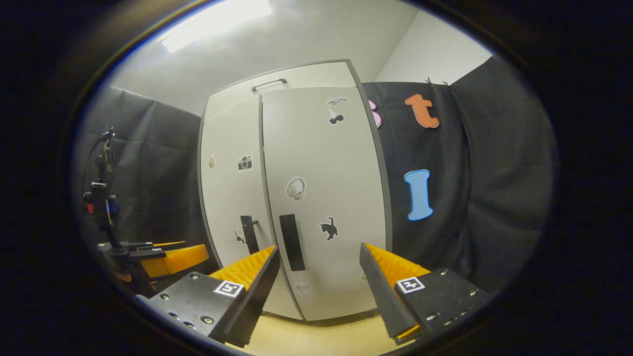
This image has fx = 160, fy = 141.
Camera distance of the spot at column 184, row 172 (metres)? The depth is 0.555m.
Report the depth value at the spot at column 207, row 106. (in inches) 16.0in or so.
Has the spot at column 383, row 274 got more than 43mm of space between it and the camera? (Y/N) Y
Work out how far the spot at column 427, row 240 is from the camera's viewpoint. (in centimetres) Around 69.3cm.
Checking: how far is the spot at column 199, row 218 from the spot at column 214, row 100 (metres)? It comes to 0.590m.
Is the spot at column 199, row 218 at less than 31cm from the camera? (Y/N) N
